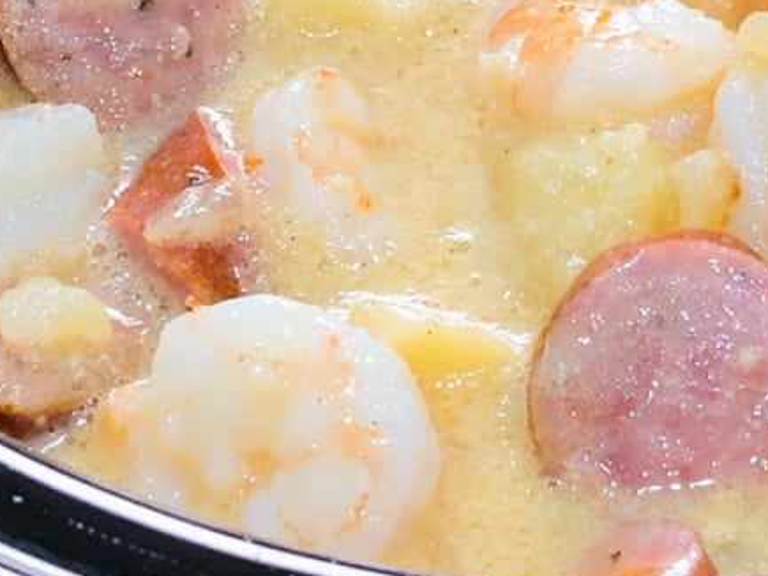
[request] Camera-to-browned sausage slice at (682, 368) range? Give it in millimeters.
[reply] That's 392 mm.
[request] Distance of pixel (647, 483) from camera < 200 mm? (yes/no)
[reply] No
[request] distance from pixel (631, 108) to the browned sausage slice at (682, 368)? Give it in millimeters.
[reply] roughly 41 mm
